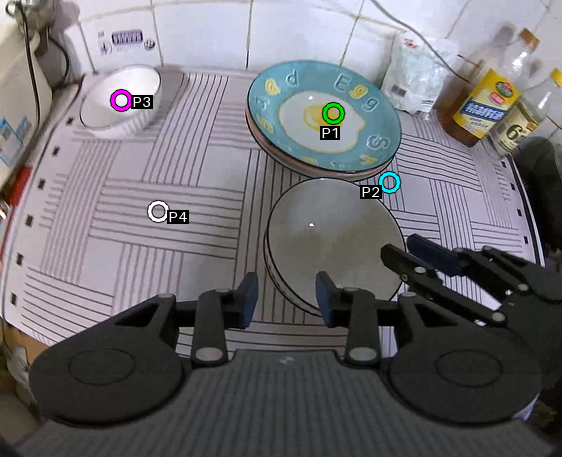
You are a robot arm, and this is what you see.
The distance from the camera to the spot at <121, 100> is 28.3 centimeters.
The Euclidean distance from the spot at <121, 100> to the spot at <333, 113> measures 29.9 centimeters.
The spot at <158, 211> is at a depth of 25.6 centimeters.
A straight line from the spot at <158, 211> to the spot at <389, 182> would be 27.5 centimeters long.
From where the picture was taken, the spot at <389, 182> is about 30.8 centimeters away.
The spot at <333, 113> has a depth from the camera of 32.8 centimeters.
